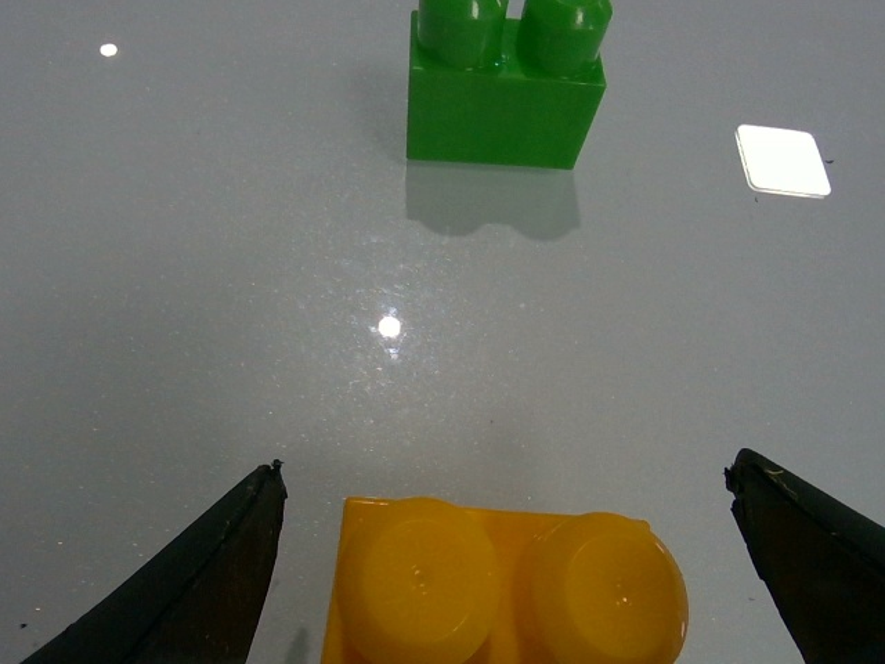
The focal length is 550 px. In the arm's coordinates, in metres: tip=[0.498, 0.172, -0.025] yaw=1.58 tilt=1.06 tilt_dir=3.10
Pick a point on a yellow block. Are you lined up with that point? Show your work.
Yellow block: at (505, 583)
Spot straight below the gripper: (448, 525)
Gap right in the picture ≈ 0.003 m
Gap up in the picture ≈ -0.022 m
Picture right, in the arm's axes = (cos(yaw), sin(yaw)) = (cos(1.58), sin(1.58)) = (-0.009, 1.000)
Picture up, in the arm's axes = (-sin(yaw), cos(yaw)) = (-1.000, -0.009)
Move = gap right × picture right + gap up × picture up = 0.003 × (-0.009, 1.000) + (-0.022) × (-1.000, -0.009) = (0.022, 0.003) m
Target = tip + move = (0.498, 0.172) + (0.022, 0.003) = (0.520, 0.175) m
Distance to move = √(0.022² + 0.003²) = 0.022 m
Lined up (within 0.02 m)? 0.022 ≥ 0.02, so no
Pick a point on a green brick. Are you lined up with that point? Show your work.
Green brick: at (505, 83)
Spot straight below the gripper: (448, 525)
Gap right in the picture ≈ 0.011 m
Gap up in the picture ≈ 0.125 m
Picture right, in the arm's axes = (cos(yaw), sin(yaw)) = (cos(1.58), sin(1.58)) = (-0.009, 1.000)
Picture up, in the arm's axes = (-sin(yaw), cos(yaw)) = (-1.000, -0.009)
Move = gap right × picture right + gap up × picture up = 0.011 × (-0.009, 1.000) + 0.125 × (-1.000, -0.009) = (-0.125, 0.010) m
Target = tip + move = (0.498, 0.172) + (-0.125, 0.010) = (0.373, 0.182) m
Distance to move = √((-0.125)² + 0.010²) = 0.125 m
Lined up (within 0.02 m)? 0.125 ≥ 0.02, so no
